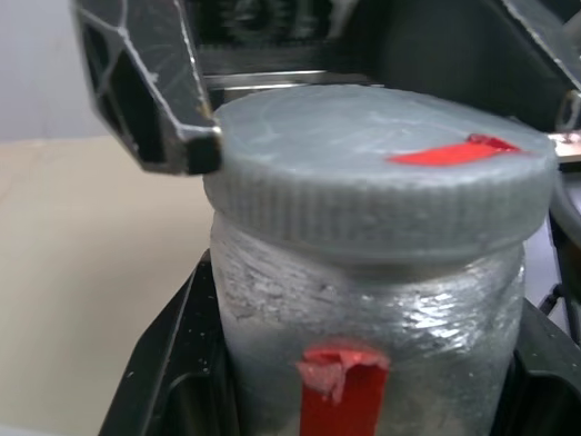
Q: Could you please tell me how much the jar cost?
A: I'm sorry, but I can't tell the jar's price from this photo.
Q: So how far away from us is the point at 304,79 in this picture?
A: From the lens, the point at 304,79 is about 9.4cm away.
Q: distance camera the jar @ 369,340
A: Along the camera's viewing axis, the jar @ 369,340 is 5.3cm out.
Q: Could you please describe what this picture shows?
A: The picture shows a close-up of a jar with a ridged grey lid and pieces of red tape on its lid and side, with black gripper parts around it and a pale beige surface behind.
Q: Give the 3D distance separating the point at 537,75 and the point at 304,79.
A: The 3D distance between the point at 537,75 and the point at 304,79 comes to 4.7cm.
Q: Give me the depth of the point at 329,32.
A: From the viewpoint of this photo, the point at 329,32 is 9.1cm away.
